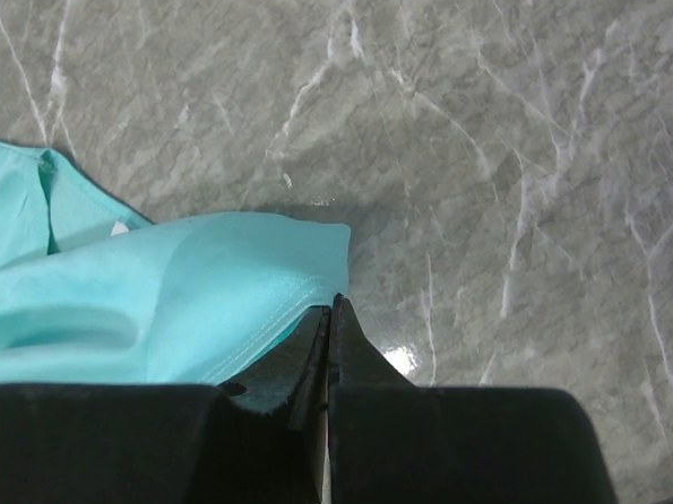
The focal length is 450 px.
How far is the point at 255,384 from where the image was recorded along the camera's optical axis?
0.256 ft

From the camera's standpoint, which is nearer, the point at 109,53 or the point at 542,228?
the point at 542,228

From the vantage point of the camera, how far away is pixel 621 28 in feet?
0.742

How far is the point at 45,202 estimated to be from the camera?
0.332 metres

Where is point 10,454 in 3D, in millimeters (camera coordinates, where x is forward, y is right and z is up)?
(32, -23, -14)

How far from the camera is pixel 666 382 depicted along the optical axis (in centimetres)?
24.2

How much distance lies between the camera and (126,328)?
303 mm

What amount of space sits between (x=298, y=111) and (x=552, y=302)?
0.623 ft

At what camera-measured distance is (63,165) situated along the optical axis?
32.4 centimetres

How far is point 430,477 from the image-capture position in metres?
0.030

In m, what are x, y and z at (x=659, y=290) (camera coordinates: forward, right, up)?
(0.237, 0.177, -0.021)

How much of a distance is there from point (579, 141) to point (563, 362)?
4.95 inches

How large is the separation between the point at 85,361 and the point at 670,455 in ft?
1.232

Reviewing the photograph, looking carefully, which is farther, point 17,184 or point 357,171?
point 17,184

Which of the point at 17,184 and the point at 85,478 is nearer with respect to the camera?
the point at 85,478

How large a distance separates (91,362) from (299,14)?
271mm

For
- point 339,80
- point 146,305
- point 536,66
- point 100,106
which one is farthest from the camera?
point 100,106

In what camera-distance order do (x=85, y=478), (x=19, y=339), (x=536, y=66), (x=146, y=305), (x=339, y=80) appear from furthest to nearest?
(x=19, y=339) → (x=146, y=305) → (x=339, y=80) → (x=536, y=66) → (x=85, y=478)

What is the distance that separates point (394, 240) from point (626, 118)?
14.1cm

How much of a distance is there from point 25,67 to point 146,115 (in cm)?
10.6

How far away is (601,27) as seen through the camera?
0.749 feet

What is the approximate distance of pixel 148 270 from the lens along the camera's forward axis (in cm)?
28.1

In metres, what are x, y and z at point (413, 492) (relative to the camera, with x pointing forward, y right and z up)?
(0.029, 0.005, -0.016)
